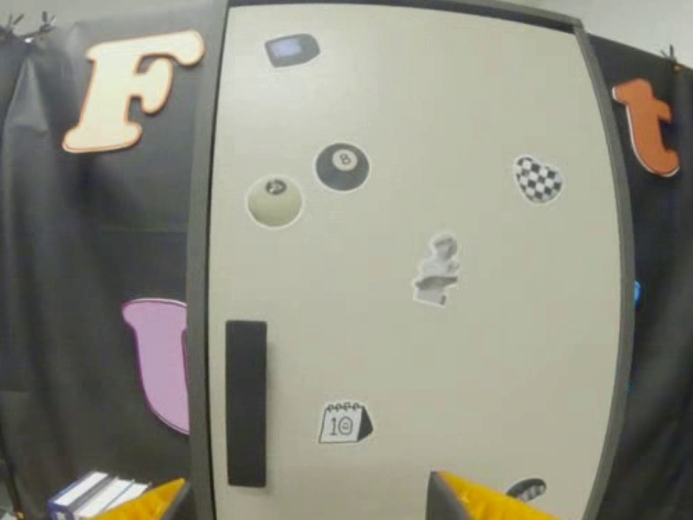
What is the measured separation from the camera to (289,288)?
1.084ft

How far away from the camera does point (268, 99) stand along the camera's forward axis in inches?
13.75

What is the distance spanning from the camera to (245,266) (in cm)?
33.0

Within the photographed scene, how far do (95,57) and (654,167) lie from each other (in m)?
1.242

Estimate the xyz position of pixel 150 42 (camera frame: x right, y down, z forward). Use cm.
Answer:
(-41.4, -56.7, 83.4)

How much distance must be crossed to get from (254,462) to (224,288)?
0.498ft

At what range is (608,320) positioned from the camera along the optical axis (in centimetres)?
33.9

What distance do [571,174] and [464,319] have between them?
17.3 cm

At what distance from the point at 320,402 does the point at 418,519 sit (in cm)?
14.7

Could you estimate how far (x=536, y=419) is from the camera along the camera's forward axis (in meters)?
0.328

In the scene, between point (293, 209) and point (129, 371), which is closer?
point (293, 209)

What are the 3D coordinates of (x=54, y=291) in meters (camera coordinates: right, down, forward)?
(-0.585, 0.058, 0.782)

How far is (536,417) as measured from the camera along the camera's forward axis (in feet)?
1.077

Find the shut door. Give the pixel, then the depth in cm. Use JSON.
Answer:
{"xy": [413, 345], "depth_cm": 33.1}

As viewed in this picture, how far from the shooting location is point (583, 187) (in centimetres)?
35.2

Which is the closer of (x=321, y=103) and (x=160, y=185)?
(x=321, y=103)

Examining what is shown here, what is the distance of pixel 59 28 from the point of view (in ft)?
2.762

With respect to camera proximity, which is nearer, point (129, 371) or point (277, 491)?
point (277, 491)
